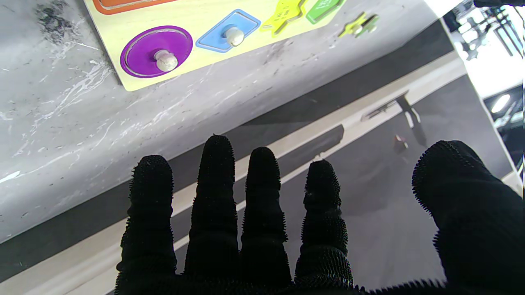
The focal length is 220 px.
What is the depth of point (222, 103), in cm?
32.6
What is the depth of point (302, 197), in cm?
57.7
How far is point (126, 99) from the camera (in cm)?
18.8
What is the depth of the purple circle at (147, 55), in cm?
14.2
